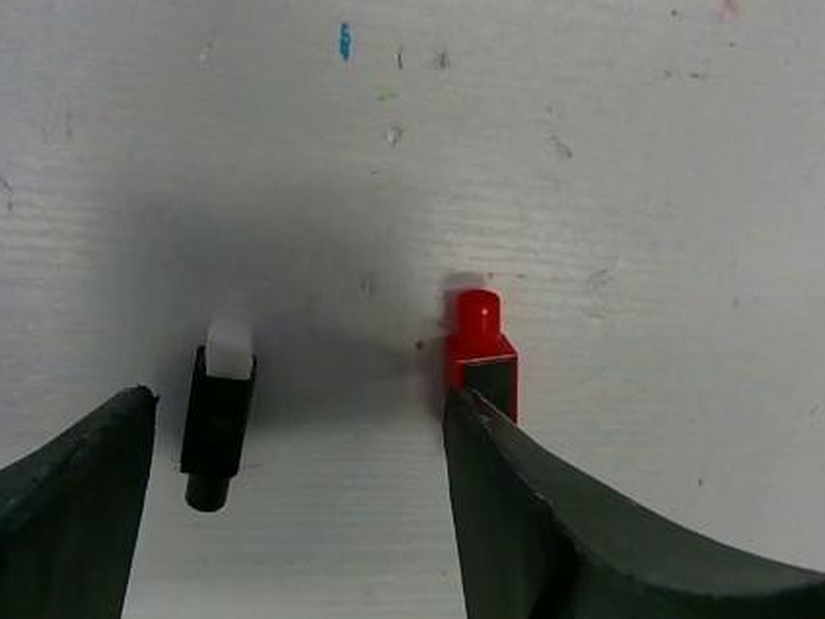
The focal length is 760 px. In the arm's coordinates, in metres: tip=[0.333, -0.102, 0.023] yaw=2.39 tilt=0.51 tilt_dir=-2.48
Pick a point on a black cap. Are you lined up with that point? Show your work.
Black cap: pixel (216, 431)
Where the gripper would land: (307, 374)
Error right in the picture ≈ -0.019 m
Error up in the picture ≈ -0.008 m
Picture right, in the arm's axes = (cos(yaw), sin(yaw)) = (cos(2.39), sin(2.39)) = (-0.731, 0.683)
Picture up, in the arm's axes = (-sin(yaw), cos(yaw)) = (-0.683, -0.731)
Move = error right * picture right + error up * picture up = -0.019 * (-0.731, 0.683) + (-0.008) * (-0.683, -0.731) = (0.019, -0.007) m
Goal = tip + move = (0.333, -0.102) + (0.019, -0.007) = (0.352, -0.109) m
Distance to move = sqrt(0.019^2 + (-0.007)^2) = 0.02025 m
Lined up (within 0.02 m)? 0.02025 >= 0.02, so no
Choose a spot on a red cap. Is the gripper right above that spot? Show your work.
Red cap: pixel (479, 331)
Where the gripper would land: (307, 374)
Error right in the picture ≈ 0.036 m
Error up in the picture ≈ 0.010 m
Picture right, in the arm's axes = (cos(yaw), sin(yaw)) = (cos(2.39), sin(2.39)) = (-0.731, 0.683)
Picture up, in the arm's axes = (-sin(yaw), cos(yaw)) = (-0.683, -0.731)
Move = error right * picture right + error up * picture up = 0.036 * (-0.731, 0.683) + 0.010 * (-0.683, -0.731) = (-0.033, 0.017) m
Goal = tip + move = (0.333, -0.102) + (-0.033, 0.017) = (0.300, -0.085) m
Distance to move = sqrt((-0.033)^2 + 0.017^2) = 0.037 m
Lined up (within 0.02 m)? 0.037 >= 0.02, so no
